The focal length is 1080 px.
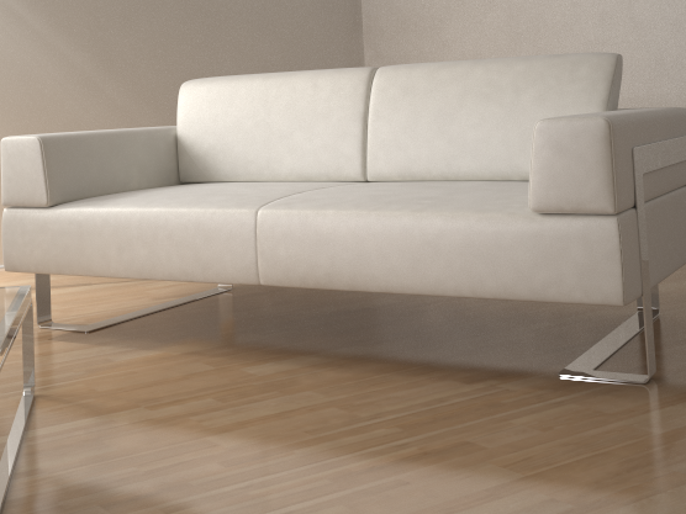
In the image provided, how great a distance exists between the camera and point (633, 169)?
2398 millimetres

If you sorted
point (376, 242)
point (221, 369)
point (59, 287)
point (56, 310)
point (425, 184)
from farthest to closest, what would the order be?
point (59, 287) > point (56, 310) > point (425, 184) > point (221, 369) > point (376, 242)

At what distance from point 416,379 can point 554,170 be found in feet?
1.91

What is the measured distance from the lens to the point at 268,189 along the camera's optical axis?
301 cm

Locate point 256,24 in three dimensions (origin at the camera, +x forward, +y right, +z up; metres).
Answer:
(5.26, -0.43, 1.14)

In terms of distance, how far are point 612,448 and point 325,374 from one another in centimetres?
78

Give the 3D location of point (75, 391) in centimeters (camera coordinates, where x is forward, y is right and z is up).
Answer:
(255, -61, -30)

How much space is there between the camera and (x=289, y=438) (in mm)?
2161

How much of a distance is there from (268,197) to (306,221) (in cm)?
22

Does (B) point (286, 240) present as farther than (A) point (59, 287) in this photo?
No

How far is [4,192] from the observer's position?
3.10 m

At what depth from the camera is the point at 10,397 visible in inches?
99.1

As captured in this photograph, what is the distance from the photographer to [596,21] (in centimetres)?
444

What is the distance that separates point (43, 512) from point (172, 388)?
0.75m

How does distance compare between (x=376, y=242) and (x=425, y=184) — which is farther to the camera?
(x=425, y=184)

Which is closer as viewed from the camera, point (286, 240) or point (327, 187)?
point (286, 240)

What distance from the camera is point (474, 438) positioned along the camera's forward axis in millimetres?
2130

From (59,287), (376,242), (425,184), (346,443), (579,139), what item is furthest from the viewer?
(59,287)

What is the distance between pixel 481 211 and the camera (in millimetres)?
2444

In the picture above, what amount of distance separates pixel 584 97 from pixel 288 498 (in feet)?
5.01

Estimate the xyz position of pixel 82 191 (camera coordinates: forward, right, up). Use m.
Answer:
(3.14, -0.76, 0.19)

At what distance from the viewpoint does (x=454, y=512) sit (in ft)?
5.82

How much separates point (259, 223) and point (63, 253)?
2.14 ft
